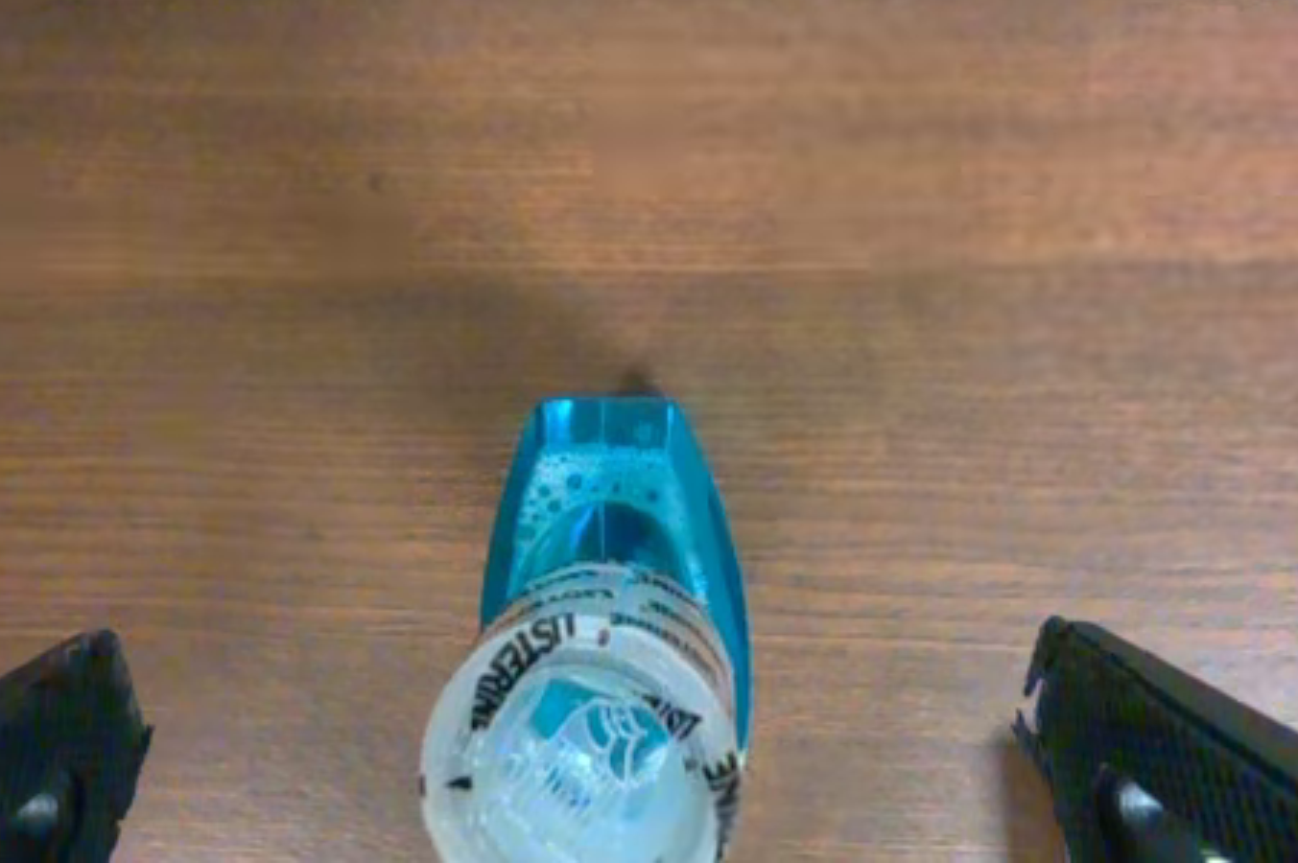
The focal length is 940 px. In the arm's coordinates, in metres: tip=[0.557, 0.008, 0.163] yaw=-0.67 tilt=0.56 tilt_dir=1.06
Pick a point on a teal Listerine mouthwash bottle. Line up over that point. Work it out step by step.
Teal Listerine mouthwash bottle: pixel (582, 752)
Spot straight below the gripper: (585, 677)
Gap right in the image ≈ 0.000 m
Gap up in the image ≈ -0.006 m
Image right, in the arm's axes = (cos(yaw), sin(yaw)) = (cos(-0.67), sin(-0.67)) = (0.784, -0.621)
Image up, in the arm's axes = (-sin(yaw), cos(yaw)) = (0.621, 0.784)
Move = gap right · image right + gap up · image up = 0.000 · (0.784, -0.621) + (-0.006) · (0.621, 0.784) = (-0.004, -0.005) m
Target = tip + move = (0.557, 0.008) + (-0.004, -0.005) = (0.553, 0.003) m
Length of the move = √((-0.004)² + (-0.005)²) = 0.006 m
Lined up before the move (within 0.02 m)? 0.006 < 0.02, so yes
